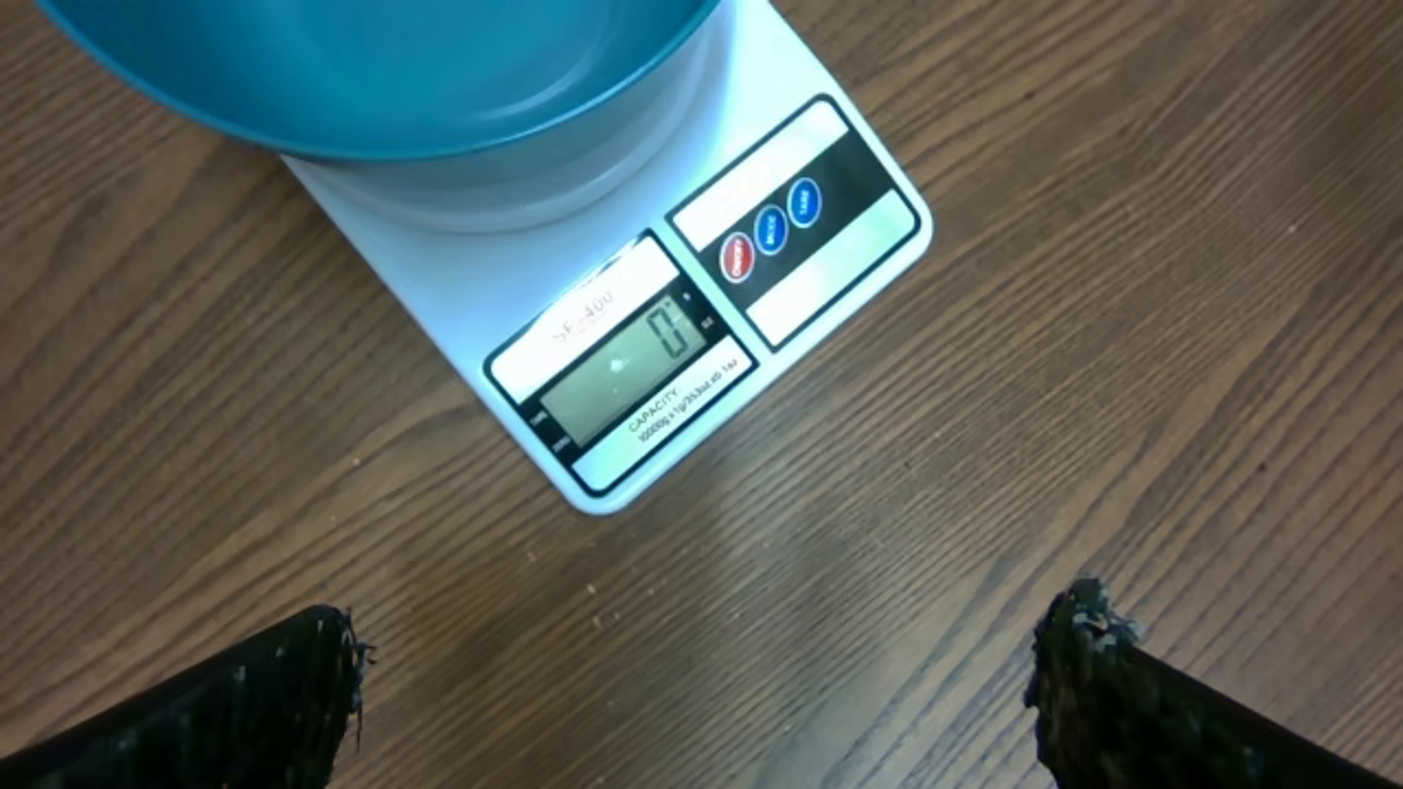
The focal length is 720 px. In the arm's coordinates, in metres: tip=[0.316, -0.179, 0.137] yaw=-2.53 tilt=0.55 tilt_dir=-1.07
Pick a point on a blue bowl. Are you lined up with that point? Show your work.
Blue bowl: pixel (358, 79)
Spot straight below the gripper: (673, 537)
Gap right in the image ≈ -0.093 m
Gap up in the image ≈ 0.134 m
Image right, in the arm's axes = (cos(yaw), sin(yaw)) = (cos(-2.53), sin(-2.53)) = (-0.819, -0.574)
Image up, in the arm's axes = (-sin(yaw), cos(yaw)) = (0.574, -0.819)
Move = gap right × image right + gap up × image up = -0.093 × (-0.819, -0.574) + 0.134 × (0.574, -0.819) = (0.153, -0.056) m
Goal = tip + move = (0.316, -0.179) + (0.153, -0.056) = (0.469, -0.235) m
Distance to move = √(0.153² + (-0.056)²) = 0.163 m
Lined up (within 0.02 m)? 0.163 ≥ 0.02, so no
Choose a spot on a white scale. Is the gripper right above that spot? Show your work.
White scale: pixel (621, 288)
Spot straight below the gripper: (673, 537)
Gap right in the image ≈ -0.018 m
Gap up in the image ≈ 0.079 m
Image right, in the arm's axes = (cos(yaw), sin(yaw)) = (cos(-2.53), sin(-2.53)) = (-0.819, -0.574)
Image up, in the arm's axes = (-sin(yaw), cos(yaw)) = (0.574, -0.819)
Move = gap right × image right + gap up × image up = -0.018 × (-0.819, -0.574) + 0.079 × (0.574, -0.819) = (0.060, -0.054) m
Goal = tip + move = (0.316, -0.179) + (0.060, -0.054) = (0.376, -0.233) m
Distance to move = √(0.060² + (-0.054)²) = 0.081 m
Lined up (within 0.02 m)? 0.081 ≥ 0.02, so no
